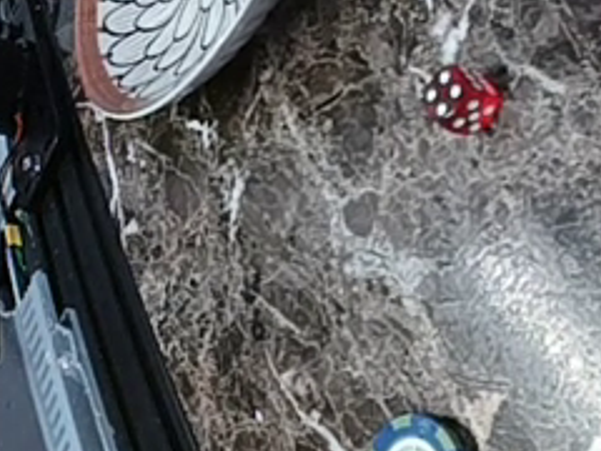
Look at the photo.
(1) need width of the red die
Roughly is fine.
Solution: roughly 1 inch
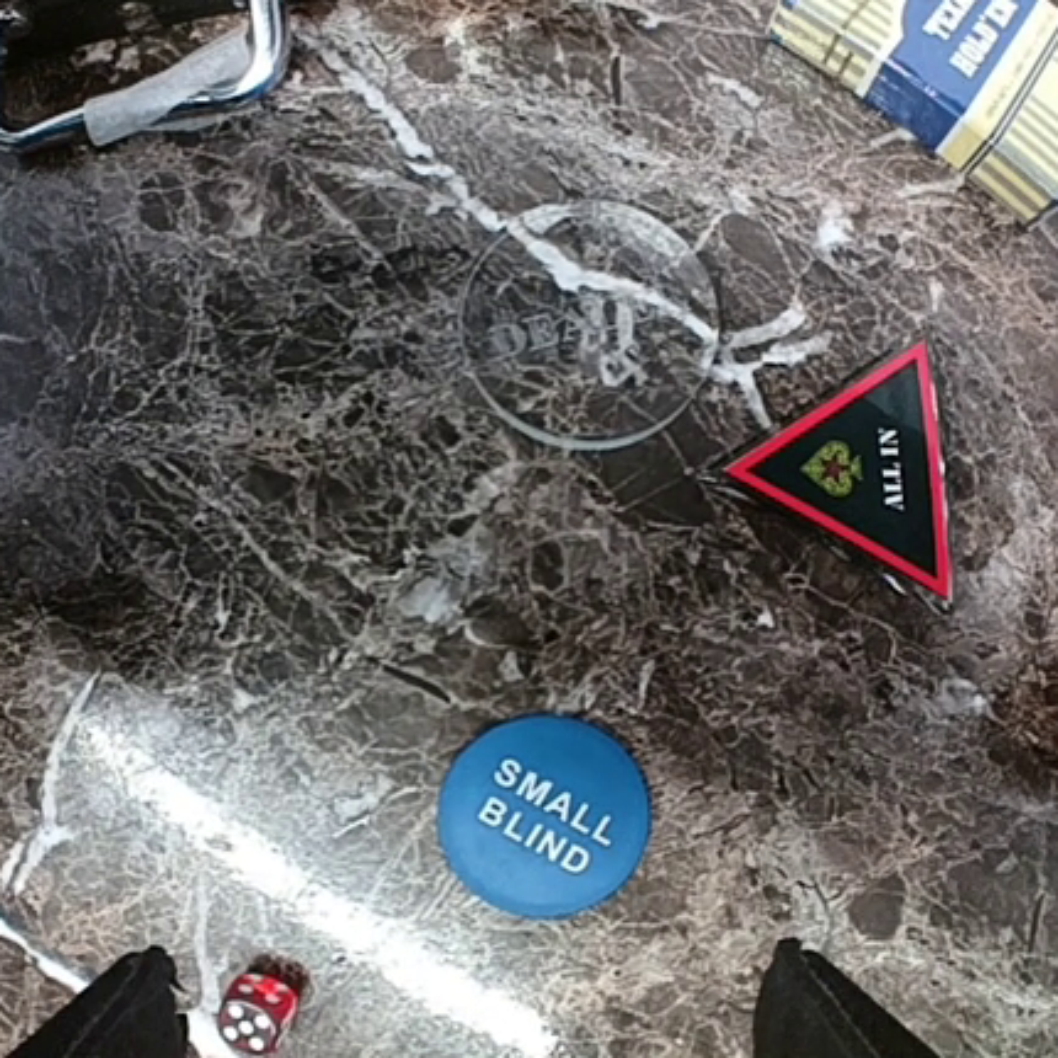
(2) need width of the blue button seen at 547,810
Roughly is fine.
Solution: roughly 2 inches
